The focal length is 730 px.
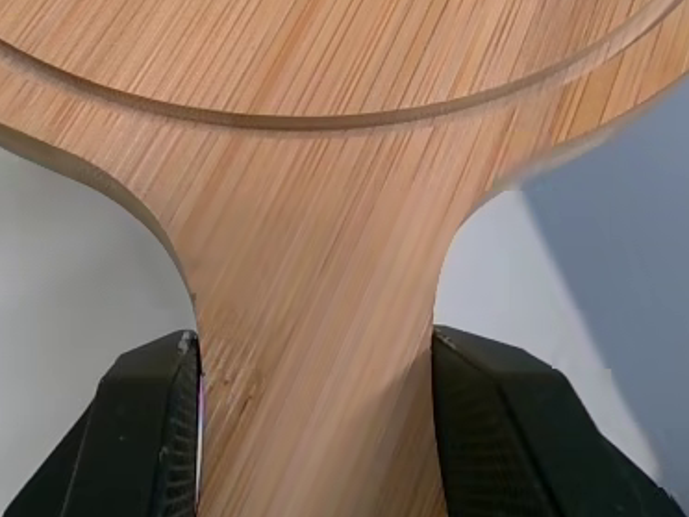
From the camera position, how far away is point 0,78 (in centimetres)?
10.8

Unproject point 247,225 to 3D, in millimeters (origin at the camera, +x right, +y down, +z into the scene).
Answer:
(-14, -5, 103)

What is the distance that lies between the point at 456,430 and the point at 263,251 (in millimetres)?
36

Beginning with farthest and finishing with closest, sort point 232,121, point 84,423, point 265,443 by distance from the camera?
point 232,121 → point 265,443 → point 84,423

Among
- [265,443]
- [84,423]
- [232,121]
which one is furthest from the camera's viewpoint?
[232,121]

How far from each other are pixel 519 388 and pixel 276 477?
0.032 metres

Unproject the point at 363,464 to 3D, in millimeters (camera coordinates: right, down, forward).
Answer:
(2, 25, 90)

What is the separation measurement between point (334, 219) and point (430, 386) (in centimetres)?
2.7

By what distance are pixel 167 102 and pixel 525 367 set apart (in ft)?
0.213

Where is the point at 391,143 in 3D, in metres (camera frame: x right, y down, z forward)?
(0.007, -0.017, 0.111)

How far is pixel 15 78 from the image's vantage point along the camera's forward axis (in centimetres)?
10.8

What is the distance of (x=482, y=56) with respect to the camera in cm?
11.9

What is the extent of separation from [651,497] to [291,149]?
0.218ft

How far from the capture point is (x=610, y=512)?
0.064 m

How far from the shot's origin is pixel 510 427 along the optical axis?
0.234ft

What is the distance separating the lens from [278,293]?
99mm

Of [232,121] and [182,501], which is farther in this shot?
[232,121]

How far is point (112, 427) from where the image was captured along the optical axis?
2.67 inches

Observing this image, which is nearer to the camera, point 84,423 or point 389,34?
point 84,423

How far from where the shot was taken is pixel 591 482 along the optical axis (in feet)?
0.216

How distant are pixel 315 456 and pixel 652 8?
0.306ft

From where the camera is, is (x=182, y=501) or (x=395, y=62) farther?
(x=395, y=62)

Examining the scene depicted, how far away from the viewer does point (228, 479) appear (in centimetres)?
8.7
